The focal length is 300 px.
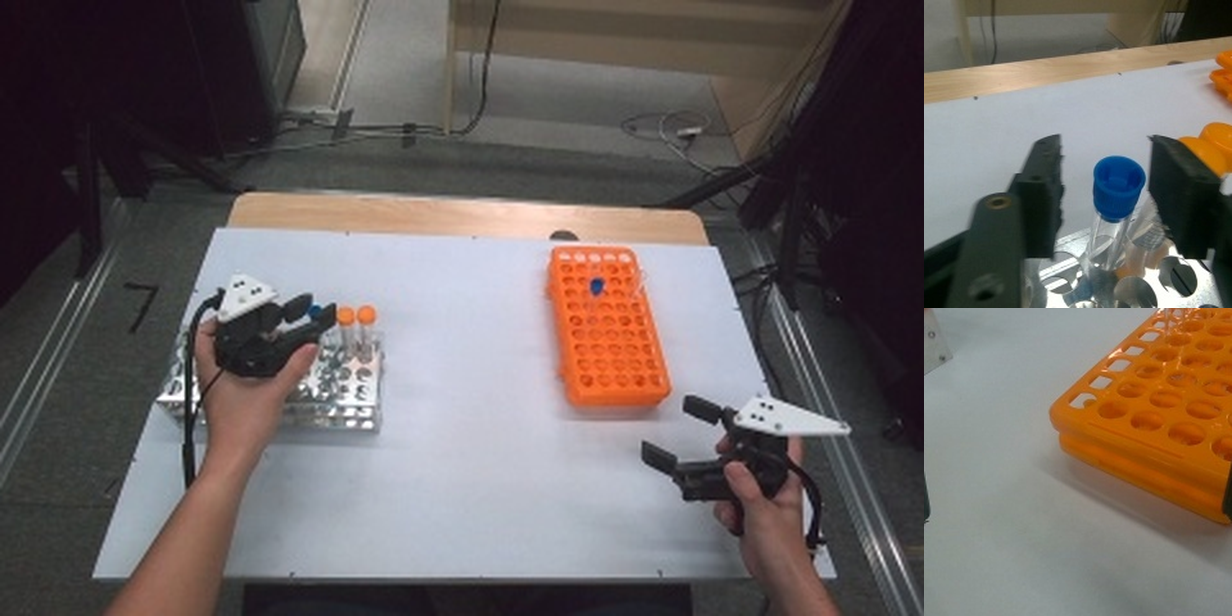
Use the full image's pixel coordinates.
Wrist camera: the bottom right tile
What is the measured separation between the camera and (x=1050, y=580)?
166mm

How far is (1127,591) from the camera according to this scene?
158mm

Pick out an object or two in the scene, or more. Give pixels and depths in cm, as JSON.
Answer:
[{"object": "orange rack", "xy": [1203, 396], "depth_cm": 17.9}]

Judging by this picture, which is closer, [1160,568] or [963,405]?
[1160,568]

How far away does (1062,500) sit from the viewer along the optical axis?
0.662 ft

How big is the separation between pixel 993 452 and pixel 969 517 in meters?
0.062

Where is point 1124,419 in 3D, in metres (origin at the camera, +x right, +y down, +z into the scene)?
(0.026, -0.025, 0.174)

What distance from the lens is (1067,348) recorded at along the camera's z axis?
1.131ft

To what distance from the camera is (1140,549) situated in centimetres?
17.3

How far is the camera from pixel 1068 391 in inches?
7.91

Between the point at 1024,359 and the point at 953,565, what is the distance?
0.244 metres

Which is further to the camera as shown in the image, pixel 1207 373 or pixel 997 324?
pixel 997 324

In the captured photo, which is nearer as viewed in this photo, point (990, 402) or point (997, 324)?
point (990, 402)

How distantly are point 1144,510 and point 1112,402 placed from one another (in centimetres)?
6.9

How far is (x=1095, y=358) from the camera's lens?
1.053 feet

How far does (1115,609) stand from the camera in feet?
0.502

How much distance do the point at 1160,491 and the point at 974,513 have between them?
0.406ft

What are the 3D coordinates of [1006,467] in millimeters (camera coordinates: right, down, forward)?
(-56, 4, 230)
